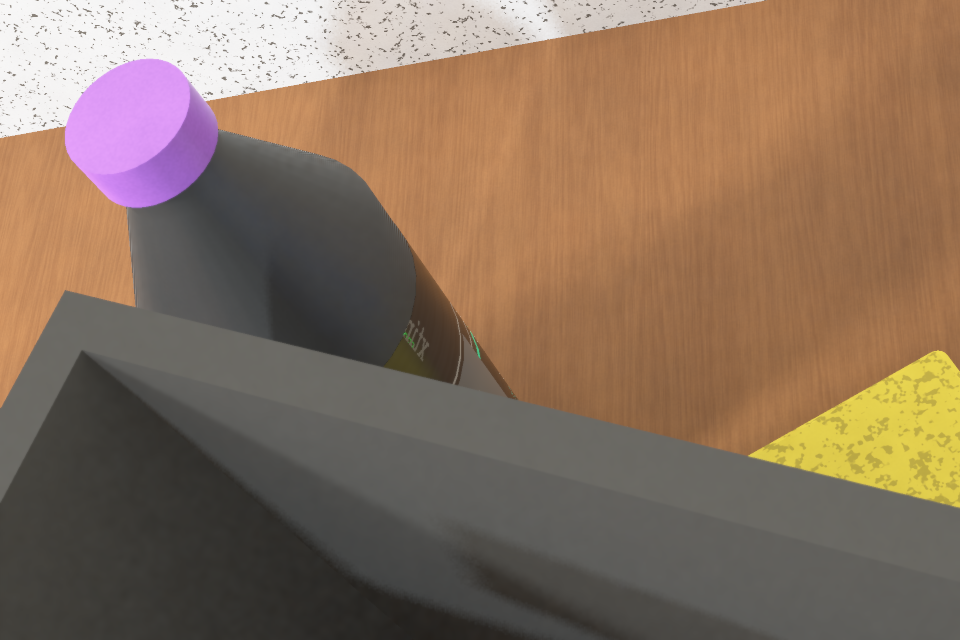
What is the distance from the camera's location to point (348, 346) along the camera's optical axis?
378 millimetres

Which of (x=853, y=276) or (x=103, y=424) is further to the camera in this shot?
(x=853, y=276)

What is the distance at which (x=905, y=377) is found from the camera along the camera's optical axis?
1.494 ft

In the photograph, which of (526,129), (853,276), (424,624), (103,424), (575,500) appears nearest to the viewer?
(575,500)

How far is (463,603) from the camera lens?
1.210 feet

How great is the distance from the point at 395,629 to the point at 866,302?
182 mm

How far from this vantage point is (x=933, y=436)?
0.444 metres

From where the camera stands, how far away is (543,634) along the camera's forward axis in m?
0.365

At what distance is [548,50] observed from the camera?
1.937ft

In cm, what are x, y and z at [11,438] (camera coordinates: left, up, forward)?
(8.6, -2.2, 29.2)

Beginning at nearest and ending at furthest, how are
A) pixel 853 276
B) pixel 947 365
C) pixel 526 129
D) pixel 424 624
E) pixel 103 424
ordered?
pixel 103 424 → pixel 424 624 → pixel 947 365 → pixel 853 276 → pixel 526 129

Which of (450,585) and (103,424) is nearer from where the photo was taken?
(103,424)

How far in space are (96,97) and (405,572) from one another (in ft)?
0.413

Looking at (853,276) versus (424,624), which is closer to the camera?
(424,624)

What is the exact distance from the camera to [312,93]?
24.38 inches

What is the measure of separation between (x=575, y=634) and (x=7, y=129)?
405 millimetres

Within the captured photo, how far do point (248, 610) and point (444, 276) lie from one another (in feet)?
0.699

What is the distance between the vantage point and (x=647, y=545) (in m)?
0.267

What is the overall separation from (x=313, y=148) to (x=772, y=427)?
216 mm

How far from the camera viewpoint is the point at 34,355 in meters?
0.300

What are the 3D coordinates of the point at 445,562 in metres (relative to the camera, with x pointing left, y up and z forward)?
(0.007, -0.051, 0.338)

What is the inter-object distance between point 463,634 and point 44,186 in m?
0.323

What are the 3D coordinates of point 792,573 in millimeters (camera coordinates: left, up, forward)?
(-49, -40, 250)
